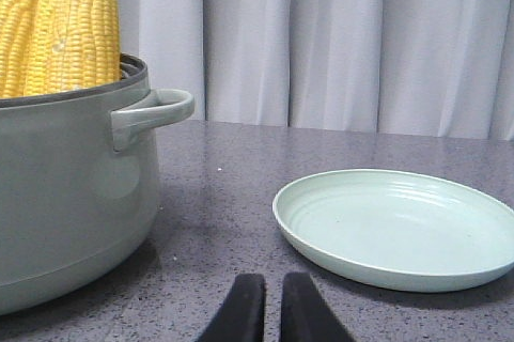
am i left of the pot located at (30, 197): No
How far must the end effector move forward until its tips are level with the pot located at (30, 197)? 6.4 in
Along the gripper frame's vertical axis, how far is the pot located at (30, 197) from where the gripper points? 1.5 in down
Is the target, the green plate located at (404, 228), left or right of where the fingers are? Right
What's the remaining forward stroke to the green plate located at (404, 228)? 11.8 in
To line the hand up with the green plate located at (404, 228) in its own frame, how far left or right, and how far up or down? 4.4 in to the right, 5.0 in down
